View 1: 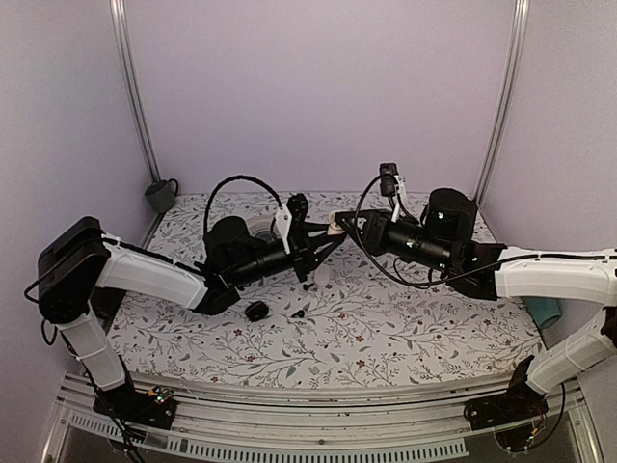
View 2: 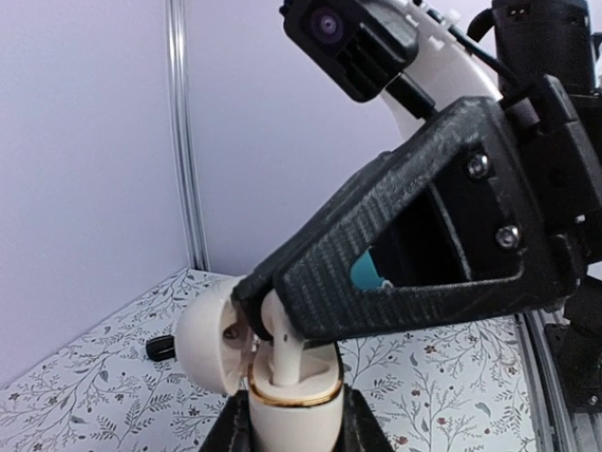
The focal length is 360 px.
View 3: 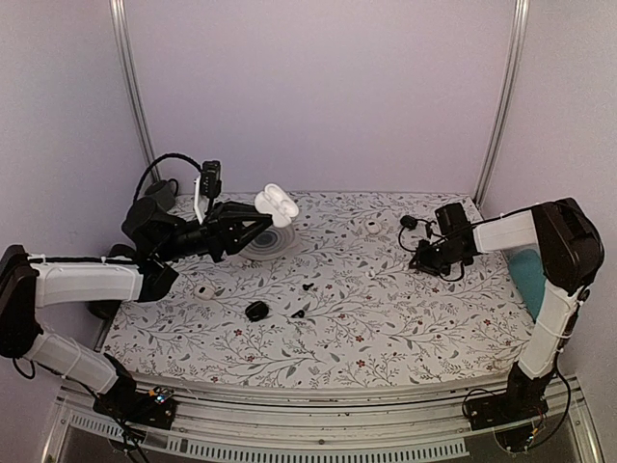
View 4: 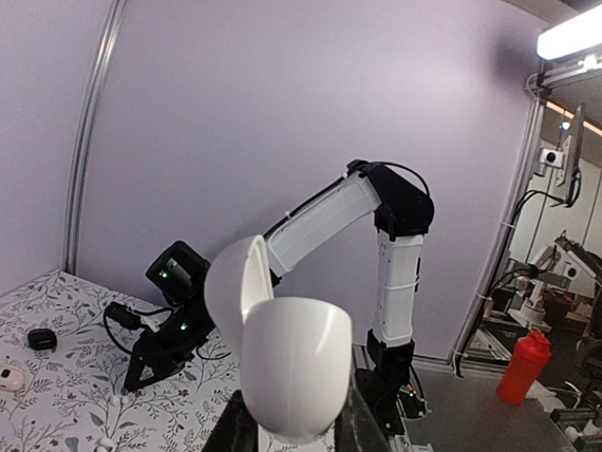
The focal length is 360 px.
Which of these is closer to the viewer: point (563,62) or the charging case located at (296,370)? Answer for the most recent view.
Of point (563,62) and the charging case located at (296,370), nearest the camera position is the charging case located at (296,370).
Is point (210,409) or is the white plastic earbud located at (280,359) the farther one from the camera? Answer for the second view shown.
Depth comparison of point (210,409) and the white plastic earbud located at (280,359): the farther is point (210,409).
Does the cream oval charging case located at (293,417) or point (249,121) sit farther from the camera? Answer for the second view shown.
In terms of distance to the camera, between the cream oval charging case located at (293,417) and point (249,121) the larger belongs to point (249,121).
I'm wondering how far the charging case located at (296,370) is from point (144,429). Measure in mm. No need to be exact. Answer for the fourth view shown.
In the real scene, point (144,429) and the charging case located at (296,370) are separated by 479 mm, point to point.
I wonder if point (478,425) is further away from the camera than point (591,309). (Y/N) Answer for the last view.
N
